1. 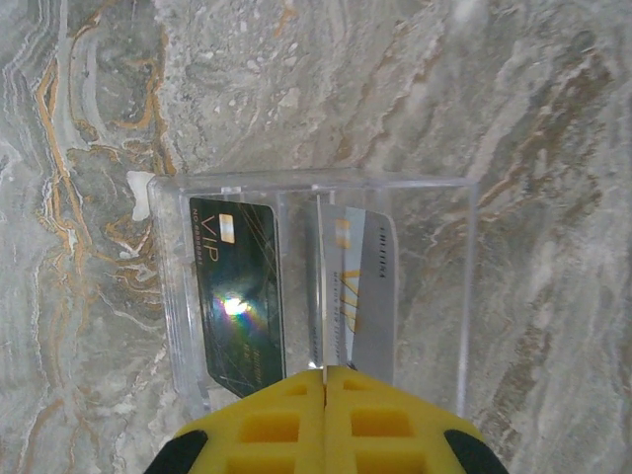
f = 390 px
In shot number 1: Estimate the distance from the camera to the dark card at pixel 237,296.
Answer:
14.6 cm
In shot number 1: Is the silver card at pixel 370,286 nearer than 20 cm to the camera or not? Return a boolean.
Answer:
true
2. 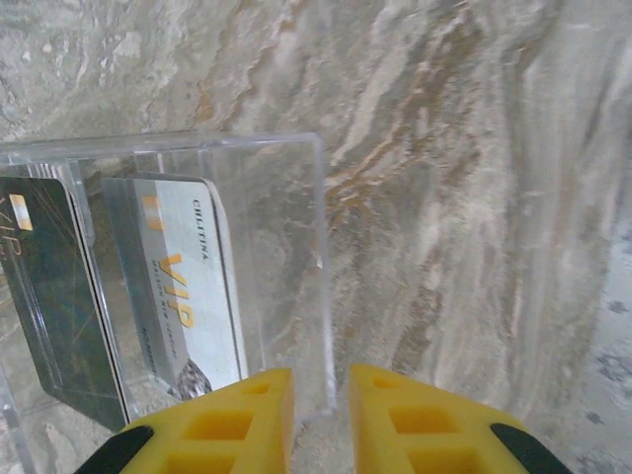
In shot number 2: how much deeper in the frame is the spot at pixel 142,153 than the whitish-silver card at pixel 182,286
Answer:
3.0 cm
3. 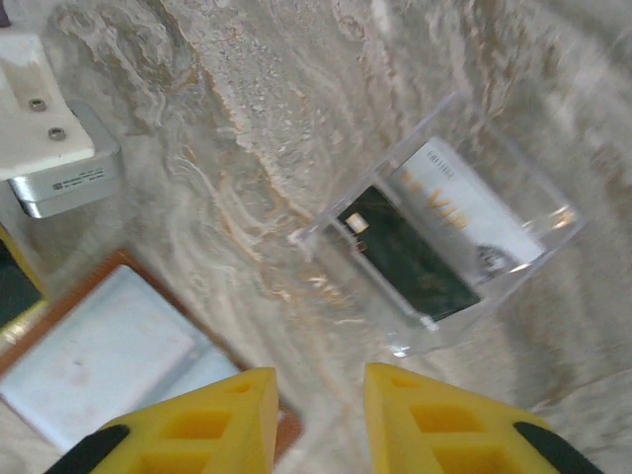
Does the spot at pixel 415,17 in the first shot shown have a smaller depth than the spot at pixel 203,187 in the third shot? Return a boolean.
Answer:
true
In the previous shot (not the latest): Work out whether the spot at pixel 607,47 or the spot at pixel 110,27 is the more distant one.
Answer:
the spot at pixel 607,47
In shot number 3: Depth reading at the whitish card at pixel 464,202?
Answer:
21.1 cm
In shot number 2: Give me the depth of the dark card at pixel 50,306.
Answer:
12.5 cm
